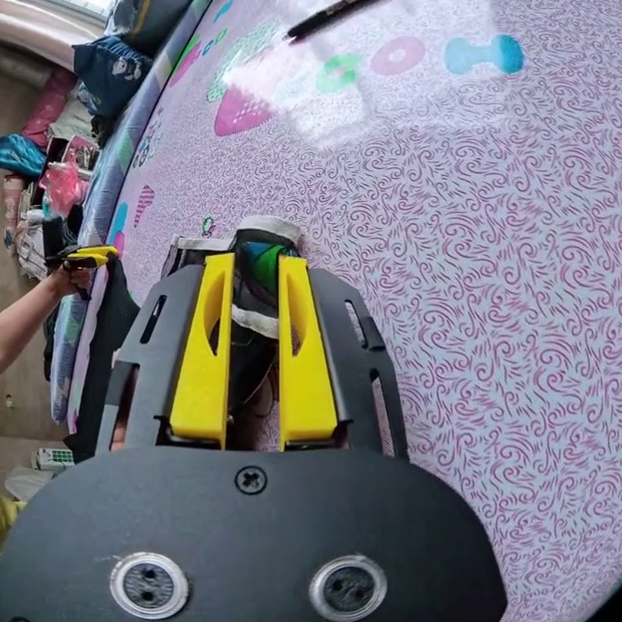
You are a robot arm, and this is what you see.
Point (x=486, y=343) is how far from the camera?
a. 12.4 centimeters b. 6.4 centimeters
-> a
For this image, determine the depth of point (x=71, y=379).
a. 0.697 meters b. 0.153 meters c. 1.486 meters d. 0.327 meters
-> a
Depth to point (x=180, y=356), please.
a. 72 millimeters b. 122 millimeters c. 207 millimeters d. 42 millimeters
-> a
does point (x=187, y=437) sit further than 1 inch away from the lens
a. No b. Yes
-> b
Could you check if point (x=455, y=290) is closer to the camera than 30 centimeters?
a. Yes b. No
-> a
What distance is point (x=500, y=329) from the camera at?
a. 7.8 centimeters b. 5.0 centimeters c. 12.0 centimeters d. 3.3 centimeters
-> c
